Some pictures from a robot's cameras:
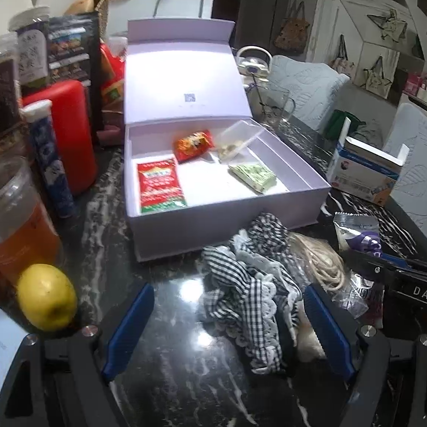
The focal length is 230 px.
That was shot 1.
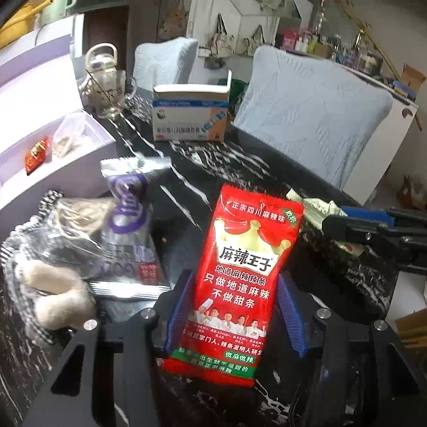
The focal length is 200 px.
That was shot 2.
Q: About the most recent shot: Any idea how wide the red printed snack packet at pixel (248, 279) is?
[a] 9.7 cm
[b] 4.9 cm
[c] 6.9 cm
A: b
